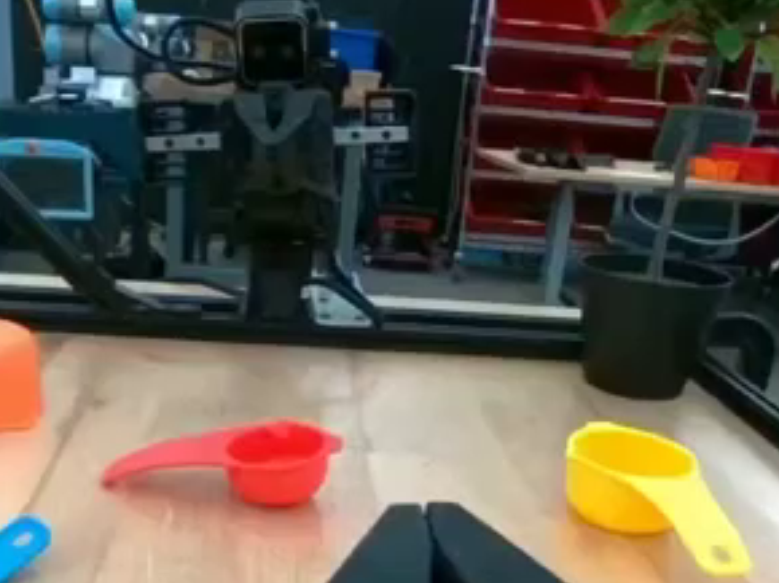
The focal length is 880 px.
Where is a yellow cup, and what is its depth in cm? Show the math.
Position in the image: (637, 490)
Edges: (569, 456), (732, 524)
Span in the image = sqrt((732 - 569)^2 + (524 - 456)^2) = 177 px
Physical span ≈ 8.8 cm
Distance from the camera = focal length * physical span / span in the image = 880 * 8.8 / 177 = 43.8 cm
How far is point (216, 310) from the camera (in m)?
0.76
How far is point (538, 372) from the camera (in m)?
0.72
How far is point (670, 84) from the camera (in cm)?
407.6
